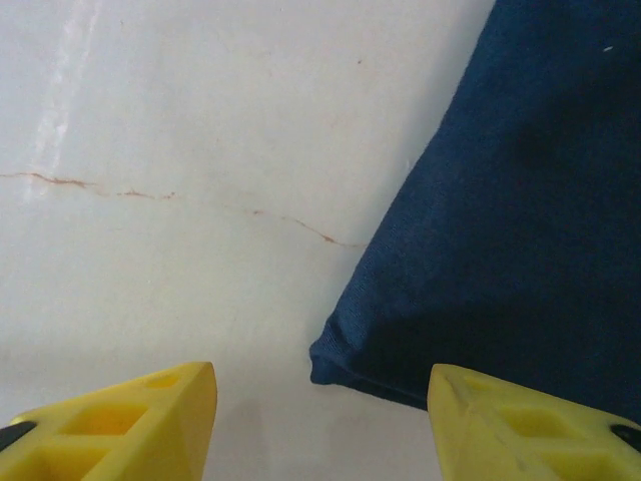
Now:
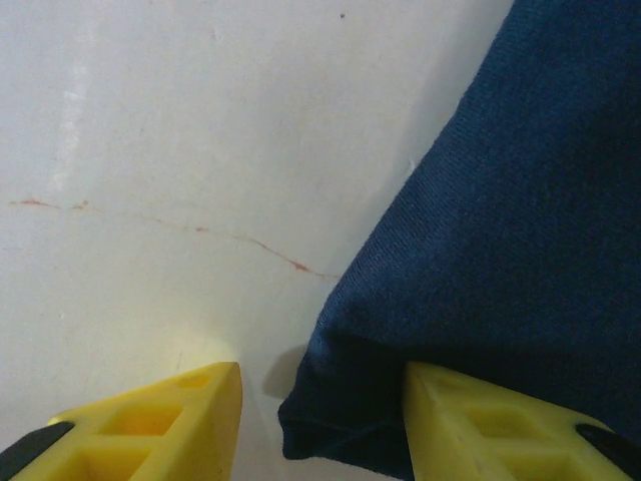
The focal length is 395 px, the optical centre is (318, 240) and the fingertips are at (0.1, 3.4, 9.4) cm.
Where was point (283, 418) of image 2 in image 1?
[313, 352]
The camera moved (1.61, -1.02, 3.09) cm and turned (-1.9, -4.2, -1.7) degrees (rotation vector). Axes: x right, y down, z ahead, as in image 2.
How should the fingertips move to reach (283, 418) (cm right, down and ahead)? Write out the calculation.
Same point in image 1: (313, 352)
Lens distortion: small
With the camera's turn undone = (313, 352) rotated by (1.9, 4.2, 1.7) degrees = (339, 338)
Shift in y = 338 - 418 = -80 px
Pixels from centre = 338 - 240 = 98 px
Depth = (focal length * move down - pixels from centre * move ahead) / shift = (395 * (-1.02) - 98 * 3.09) / (-80) = (-402.9 - 302.82) / (-80) = -705.72 / (-80) = 8.8 cm
Right of the camera = (x - centre x) * depth / focal length = (283 - 318) * 8.8 / 395 = -0.8 cm
Down from the camera = (y - centre y) * depth / focal length = (418 - 240) * 8.8 / 395 = 4.0 cm
From the fingertips = (right, down, depth) - fingertips = (-0.8, 4.0, 8.8) - (0.1, 3.4, 9.4) = (-0.9, 0.6, -0.6) cm
Would the fingertips close on that exact spot? yes
